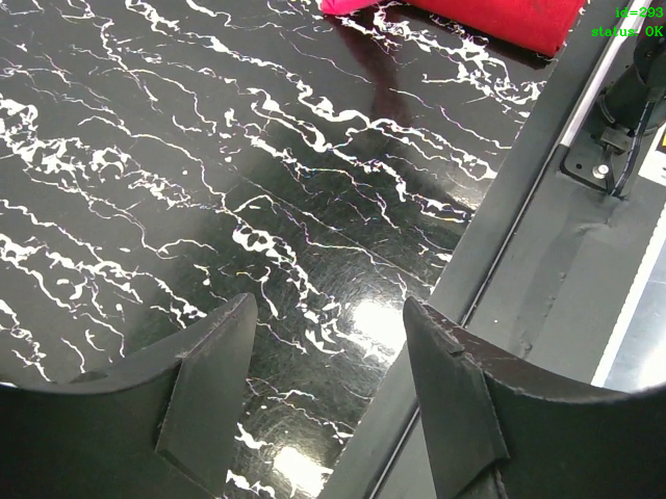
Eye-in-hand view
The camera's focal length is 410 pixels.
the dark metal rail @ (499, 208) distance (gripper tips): 32 centimetres
